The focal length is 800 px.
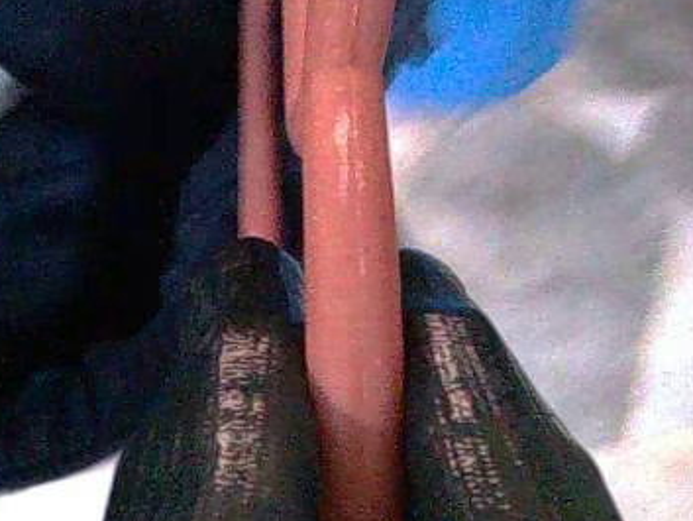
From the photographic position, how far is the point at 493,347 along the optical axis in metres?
0.071

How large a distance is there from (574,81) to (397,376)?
40.11 inches

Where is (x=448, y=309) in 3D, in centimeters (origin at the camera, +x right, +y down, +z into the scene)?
(0.9, 0.4, 7.3)

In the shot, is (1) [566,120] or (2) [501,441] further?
(1) [566,120]

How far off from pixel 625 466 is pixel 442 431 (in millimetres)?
810

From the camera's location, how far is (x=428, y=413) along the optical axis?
6.5 centimetres

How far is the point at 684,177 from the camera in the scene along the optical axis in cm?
94.6

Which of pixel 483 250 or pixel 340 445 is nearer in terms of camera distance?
pixel 340 445

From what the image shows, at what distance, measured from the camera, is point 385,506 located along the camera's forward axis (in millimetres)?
65

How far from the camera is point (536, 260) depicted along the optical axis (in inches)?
36.08

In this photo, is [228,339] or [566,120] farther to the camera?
[566,120]

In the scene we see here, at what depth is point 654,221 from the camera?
0.928m

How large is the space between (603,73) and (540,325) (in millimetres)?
349

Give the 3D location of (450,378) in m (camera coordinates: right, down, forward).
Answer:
(0.008, 0.010, 0.066)

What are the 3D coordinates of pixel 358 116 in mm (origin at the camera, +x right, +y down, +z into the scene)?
(1, -13, 75)

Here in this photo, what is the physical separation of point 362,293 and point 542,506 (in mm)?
22

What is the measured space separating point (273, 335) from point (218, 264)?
0.043 ft

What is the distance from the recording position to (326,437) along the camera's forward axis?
2.59 inches

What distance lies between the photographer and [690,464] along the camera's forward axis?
804 mm

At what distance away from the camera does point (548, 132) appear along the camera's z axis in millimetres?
991
